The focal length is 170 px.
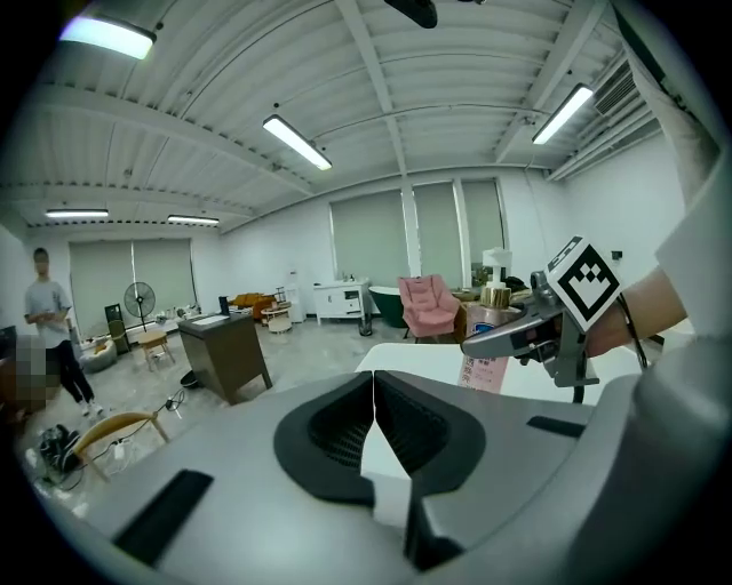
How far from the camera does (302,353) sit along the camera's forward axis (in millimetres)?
2161

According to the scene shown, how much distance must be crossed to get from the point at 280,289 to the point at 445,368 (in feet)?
13.24

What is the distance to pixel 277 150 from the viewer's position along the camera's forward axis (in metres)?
1.86

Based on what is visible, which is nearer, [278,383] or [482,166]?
[278,383]

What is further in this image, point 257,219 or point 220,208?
point 257,219

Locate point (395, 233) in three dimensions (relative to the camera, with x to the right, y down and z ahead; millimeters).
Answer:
(521, -1093, 3210)

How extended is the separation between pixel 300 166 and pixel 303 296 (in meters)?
2.66

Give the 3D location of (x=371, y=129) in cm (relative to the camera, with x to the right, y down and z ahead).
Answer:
(3.9, -210.8, 177.1)

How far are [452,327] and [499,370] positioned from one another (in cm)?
181.8

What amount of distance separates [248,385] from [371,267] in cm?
277.7

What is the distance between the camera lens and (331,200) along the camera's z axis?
3357mm

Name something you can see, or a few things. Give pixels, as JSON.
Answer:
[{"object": "person", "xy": [52, 333]}]

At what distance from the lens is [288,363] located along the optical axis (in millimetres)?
1909

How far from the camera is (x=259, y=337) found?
277.5cm

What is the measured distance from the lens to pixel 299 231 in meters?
3.63

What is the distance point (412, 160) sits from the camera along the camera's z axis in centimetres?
256.7

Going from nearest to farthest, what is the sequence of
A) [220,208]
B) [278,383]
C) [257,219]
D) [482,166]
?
[278,383] → [482,166] → [220,208] → [257,219]

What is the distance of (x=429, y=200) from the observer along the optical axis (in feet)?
9.70
